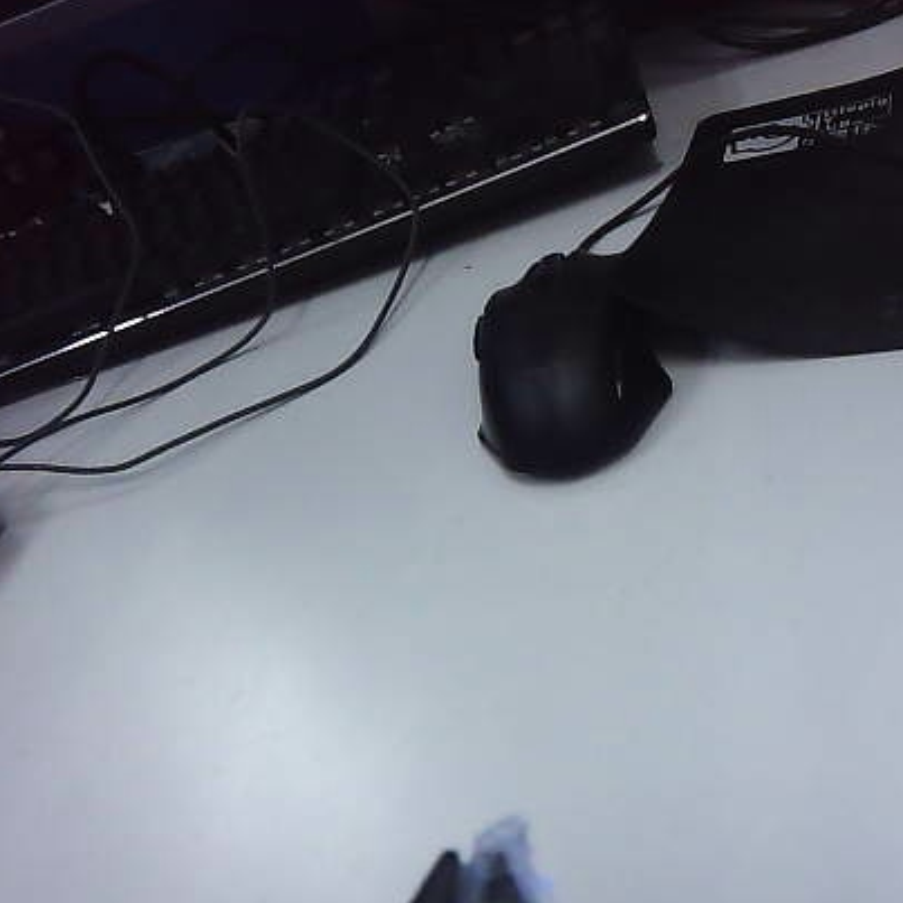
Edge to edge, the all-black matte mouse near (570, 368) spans 0.061 metres.
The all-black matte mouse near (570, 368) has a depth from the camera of 0.328 metres.
